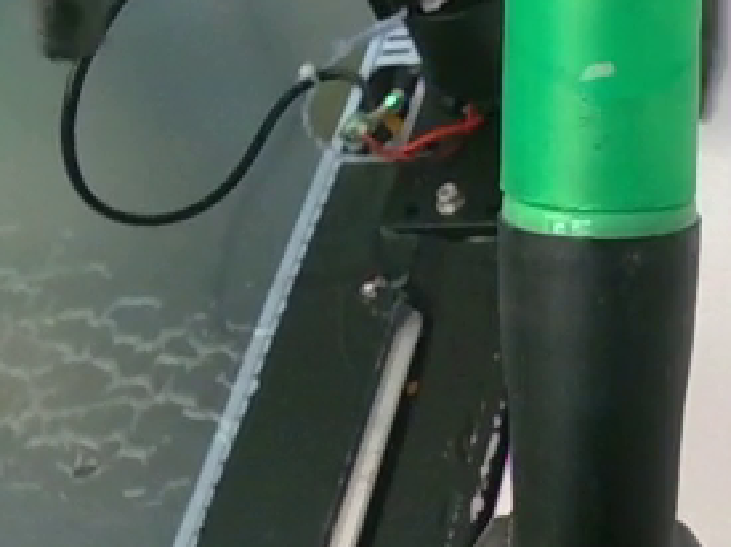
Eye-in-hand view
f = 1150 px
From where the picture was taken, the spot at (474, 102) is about 557 millimetres away.
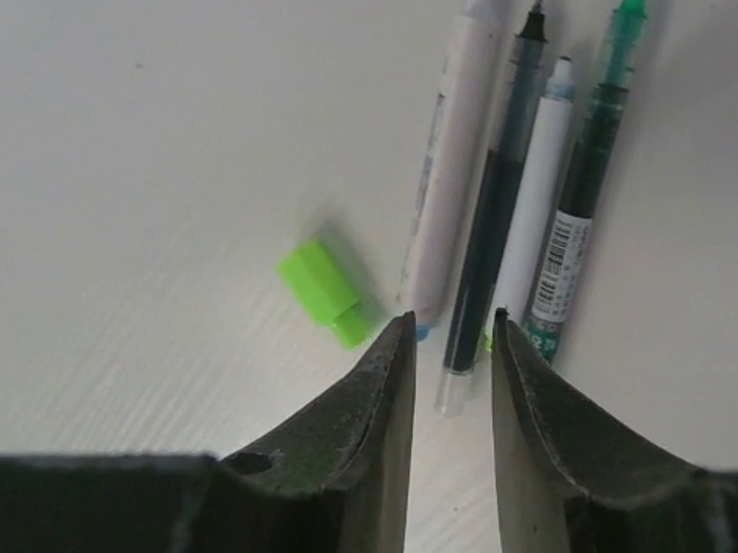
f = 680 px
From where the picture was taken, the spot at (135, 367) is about 265 millimetres away.
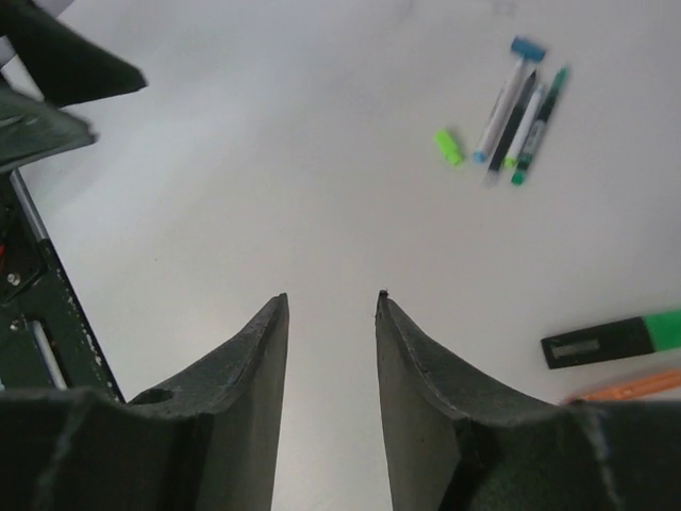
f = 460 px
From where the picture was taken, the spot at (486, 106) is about 424 millimetres away.
